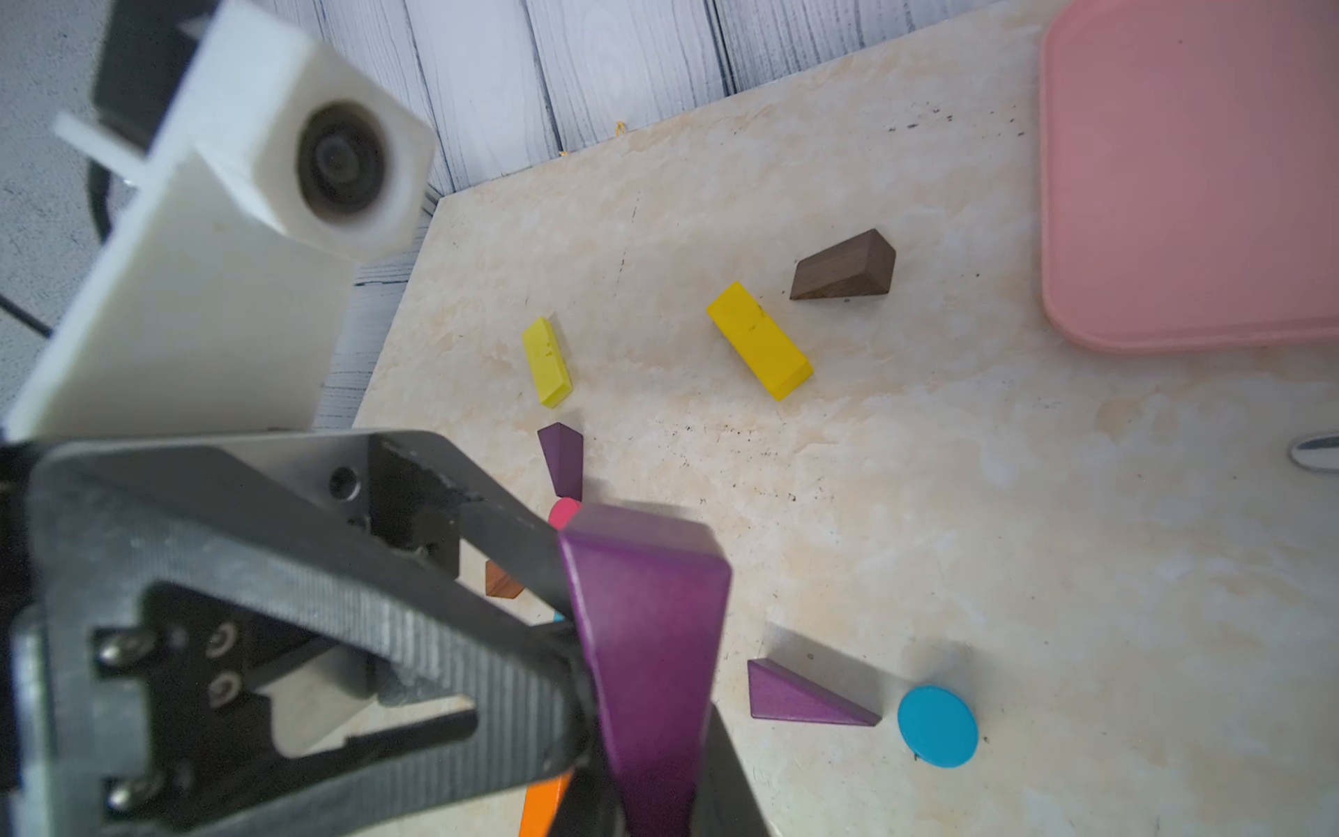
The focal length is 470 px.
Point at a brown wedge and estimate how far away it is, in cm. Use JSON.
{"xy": [844, 267], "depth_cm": 29.4}
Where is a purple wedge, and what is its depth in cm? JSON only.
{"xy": [562, 448], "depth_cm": 36.4}
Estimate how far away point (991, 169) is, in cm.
28.2
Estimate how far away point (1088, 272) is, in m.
0.239
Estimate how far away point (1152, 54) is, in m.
0.253
